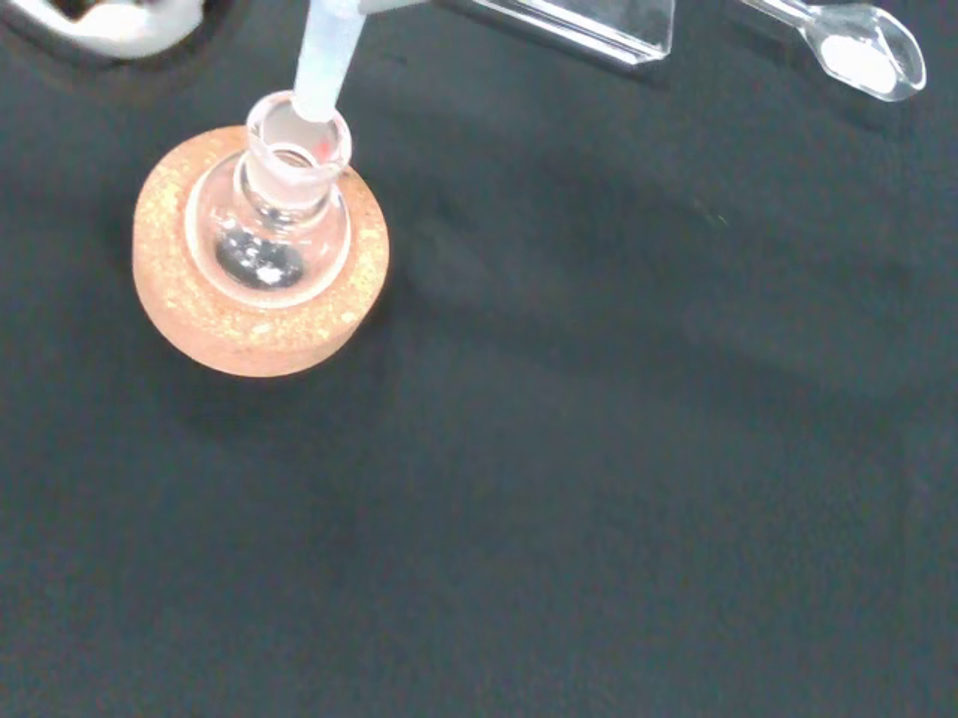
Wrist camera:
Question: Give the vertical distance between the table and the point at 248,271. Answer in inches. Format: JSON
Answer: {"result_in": 1.2}

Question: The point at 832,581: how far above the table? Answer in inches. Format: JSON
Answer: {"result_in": 0.0}

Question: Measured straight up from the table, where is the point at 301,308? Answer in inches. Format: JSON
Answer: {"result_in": 1.1}

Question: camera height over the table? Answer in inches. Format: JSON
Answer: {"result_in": 11.7}

